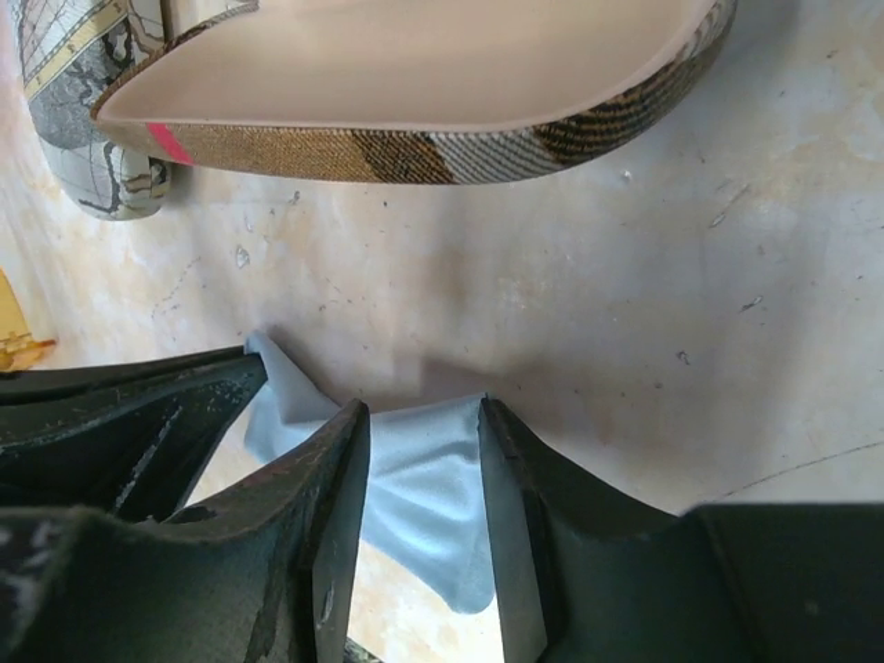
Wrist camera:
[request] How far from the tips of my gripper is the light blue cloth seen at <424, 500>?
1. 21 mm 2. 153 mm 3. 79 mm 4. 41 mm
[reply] 4. 41 mm
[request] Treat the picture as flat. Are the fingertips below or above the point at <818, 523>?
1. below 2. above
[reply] 2. above
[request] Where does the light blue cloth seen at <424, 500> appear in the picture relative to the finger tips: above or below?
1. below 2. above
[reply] 1. below
